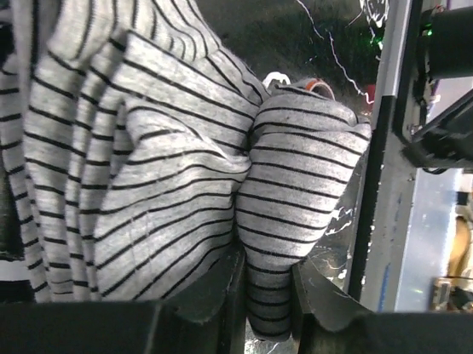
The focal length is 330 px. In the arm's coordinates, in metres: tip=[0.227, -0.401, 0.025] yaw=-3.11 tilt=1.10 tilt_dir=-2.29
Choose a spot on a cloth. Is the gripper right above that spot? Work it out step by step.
Cloth: pixel (135, 163)
Going straight down, the gripper lands at: (243, 244)
Offset right in the picture ~ -0.070 m
Offset up in the picture ~ 0.039 m
Picture right, in the arm's axes = (cos(yaw), sin(yaw)) = (cos(-3.11), sin(-3.11)) = (-1.000, -0.032)
Picture up, in the arm's axes = (-sin(yaw), cos(yaw)) = (0.032, -1.000)
Move = offset right * picture right + offset up * picture up = -0.070 * (-1.000, -0.032) + 0.039 * (0.032, -1.000) = (0.071, -0.037) m
Target = tip + move = (0.227, -0.401) + (0.071, -0.037) = (0.298, -0.438) m
Distance to move = sqrt(0.071**2 + (-0.037)**2) = 0.080 m
Lined up (within 0.02 m)? 0.080 >= 0.02, so no
